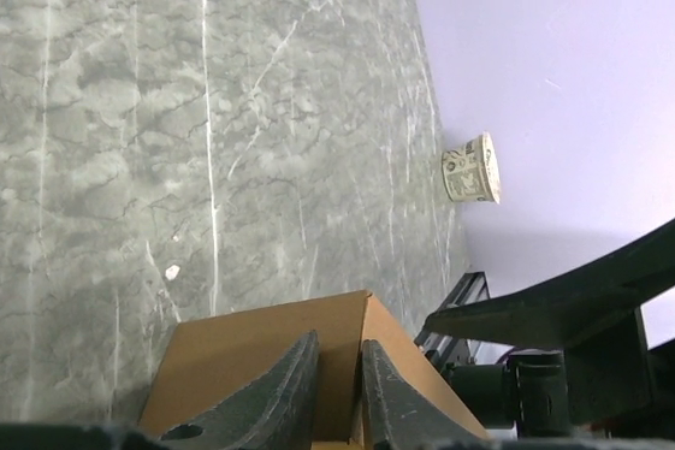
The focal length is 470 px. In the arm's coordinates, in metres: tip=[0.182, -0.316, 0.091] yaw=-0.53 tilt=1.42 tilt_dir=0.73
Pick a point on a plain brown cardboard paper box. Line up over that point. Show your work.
Plain brown cardboard paper box: pixel (218, 354)
Where the gripper would land: (235, 359)
Offset right in the picture ≈ 0.001 m
Offset up in the picture ≈ 0.002 m
Picture right, in the arm's axes = (cos(yaw), sin(yaw)) = (cos(-0.53), sin(-0.53)) = (0.863, -0.506)
Picture up, in the arm's axes = (-sin(yaw), cos(yaw)) = (0.506, 0.863)
Move = offset right × picture right + offset up × picture up = 0.001 × (0.863, -0.506) + 0.002 × (0.506, 0.863) = (0.002, 0.001) m
New position = tip + move = (0.182, -0.316) + (0.002, 0.001) = (0.184, -0.315) m
Length of the move = √(0.002² + 0.001²) = 0.002 m
Lined up before the move (within 0.02 m)? 0.002 < 0.02, so yes
